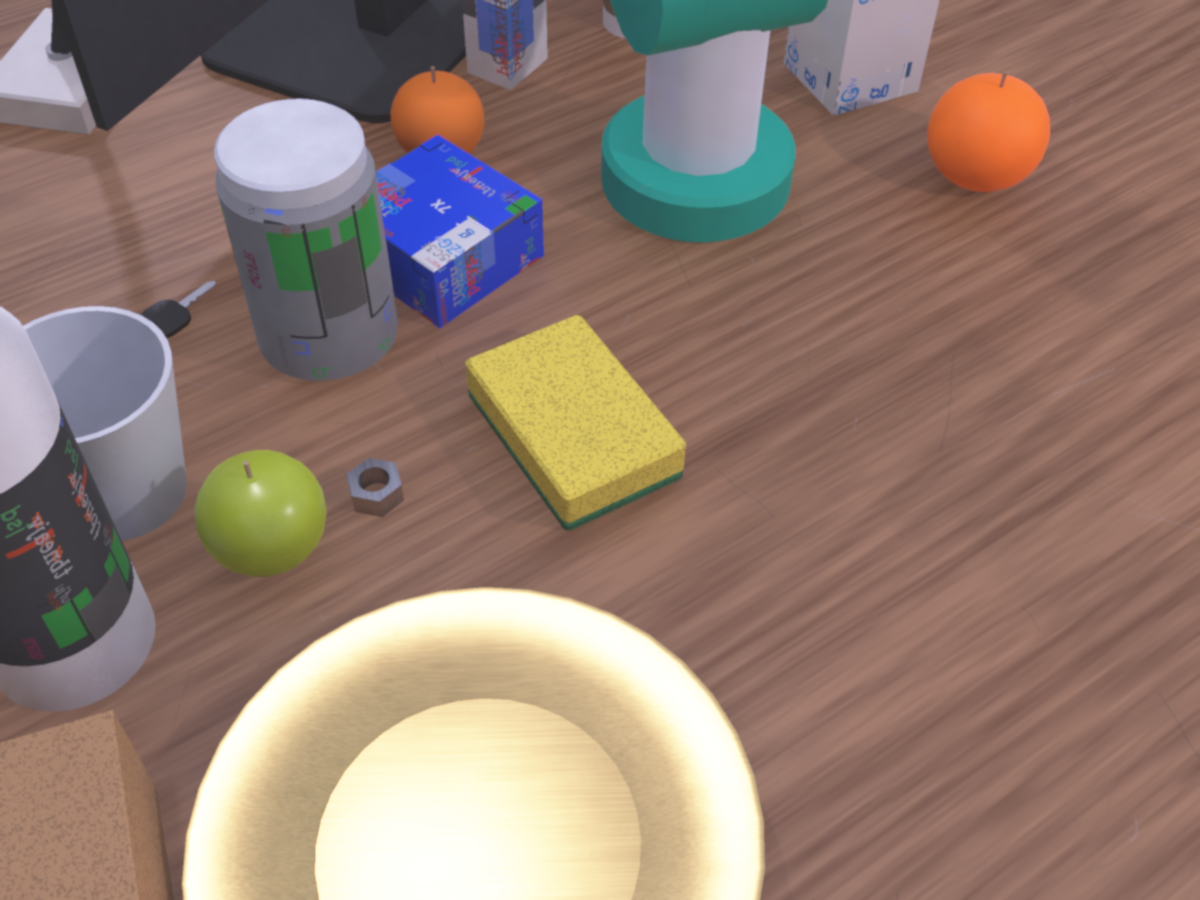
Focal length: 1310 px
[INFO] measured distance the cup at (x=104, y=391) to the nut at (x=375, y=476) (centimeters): 14.3
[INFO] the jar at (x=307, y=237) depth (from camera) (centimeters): 64.6
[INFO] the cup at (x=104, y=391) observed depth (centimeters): 66.8
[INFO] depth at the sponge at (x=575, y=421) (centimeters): 67.6
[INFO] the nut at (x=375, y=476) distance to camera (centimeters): 68.0
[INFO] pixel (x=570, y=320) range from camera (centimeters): 72.4
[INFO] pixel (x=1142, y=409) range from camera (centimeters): 72.5
